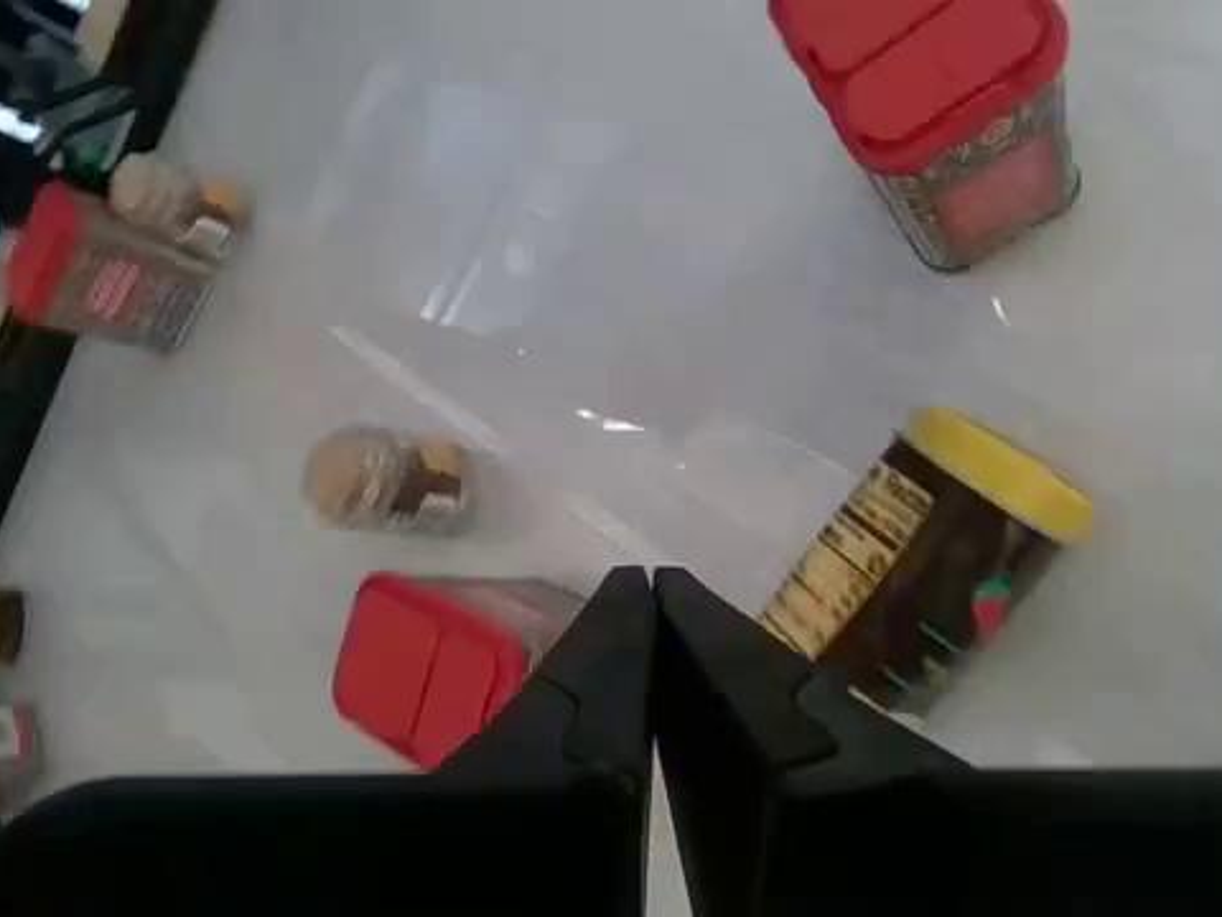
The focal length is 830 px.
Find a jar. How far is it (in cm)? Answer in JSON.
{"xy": [915, 571], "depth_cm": 20.8}
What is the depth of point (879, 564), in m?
0.213
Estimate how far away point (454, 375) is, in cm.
36.4
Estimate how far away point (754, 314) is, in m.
0.288
